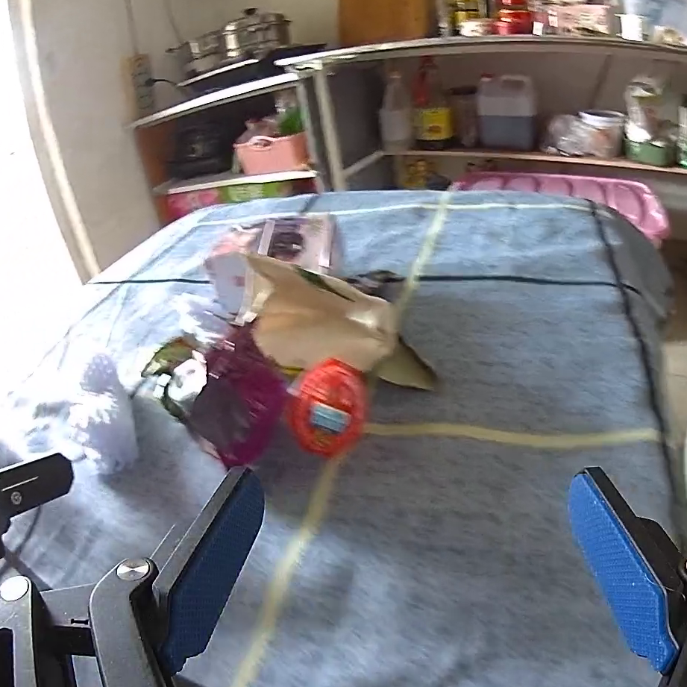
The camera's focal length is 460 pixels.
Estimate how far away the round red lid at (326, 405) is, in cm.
22.5
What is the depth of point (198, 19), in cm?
124.2
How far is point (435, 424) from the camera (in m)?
0.233
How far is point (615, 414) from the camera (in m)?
0.220
